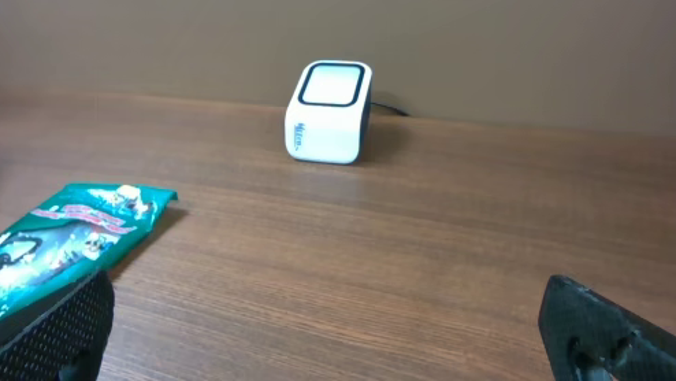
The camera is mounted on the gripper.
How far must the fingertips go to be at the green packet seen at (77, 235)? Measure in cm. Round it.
38 centimeters
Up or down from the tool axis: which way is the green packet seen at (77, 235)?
down
